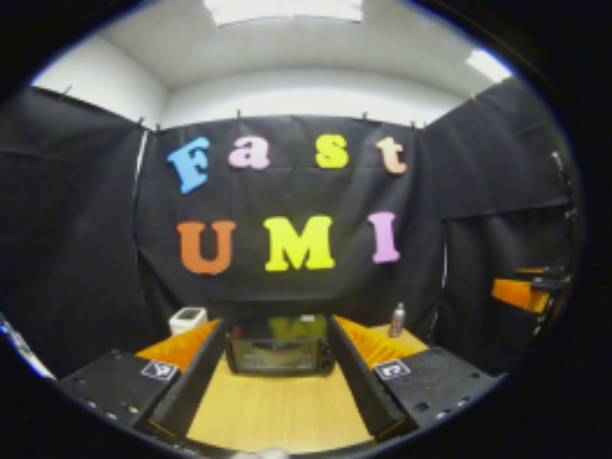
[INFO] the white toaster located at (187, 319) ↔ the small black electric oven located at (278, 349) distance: 41.0 cm.
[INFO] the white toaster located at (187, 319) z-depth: 61.3 cm.
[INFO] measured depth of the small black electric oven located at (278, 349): 46.1 cm.
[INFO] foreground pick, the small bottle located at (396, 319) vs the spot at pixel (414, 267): The small bottle located at (396, 319).
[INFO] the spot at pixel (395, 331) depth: 67.5 cm.
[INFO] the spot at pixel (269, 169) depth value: 98.8 cm.
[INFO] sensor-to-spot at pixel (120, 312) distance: 56.8 cm.
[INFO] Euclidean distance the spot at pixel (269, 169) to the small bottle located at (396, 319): 97.2 cm.
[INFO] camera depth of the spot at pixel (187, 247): 85.5 cm.
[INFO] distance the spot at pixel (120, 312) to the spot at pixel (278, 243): 88.9 cm.
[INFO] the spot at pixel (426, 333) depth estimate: 91.9 cm.
